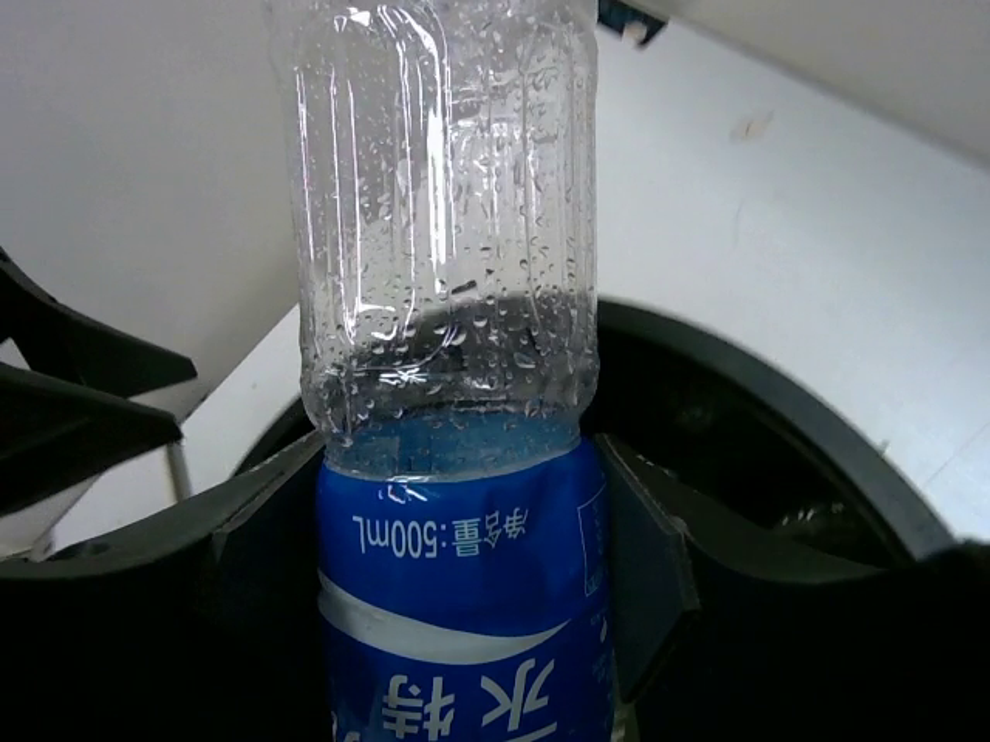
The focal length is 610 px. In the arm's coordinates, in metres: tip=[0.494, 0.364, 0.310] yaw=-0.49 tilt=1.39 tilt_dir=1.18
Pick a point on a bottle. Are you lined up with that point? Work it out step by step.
Bottle: at (450, 309)
Spot straight below the gripper: (469, 447)
Gap right in the picture ≈ 0.026 m (measured in the arm's xy plane; from this camera angle, the point appears left of the landing spot)
Gap up in the picture ≈ 0.005 m
Picture right, in the arm's axes = (cos(yaw), sin(yaw)) = (cos(-0.49), sin(-0.49)) = (0.882, -0.471)
Picture up, in the arm's axes = (-sin(yaw), cos(yaw)) = (0.471, 0.882)
Move = gap right × picture right + gap up × picture up = 0.026 × (0.882, -0.471) + 0.005 × (0.471, 0.882) = (0.025, -0.008) m
Goal = tip + move = (0.494, 0.364) + (0.025, -0.008) = (0.519, 0.356) m
Distance to move = √(0.025² + (-0.008)²) = 0.026 m
Lined up (within 0.02 m)? 0.026 ≥ 0.02, so no
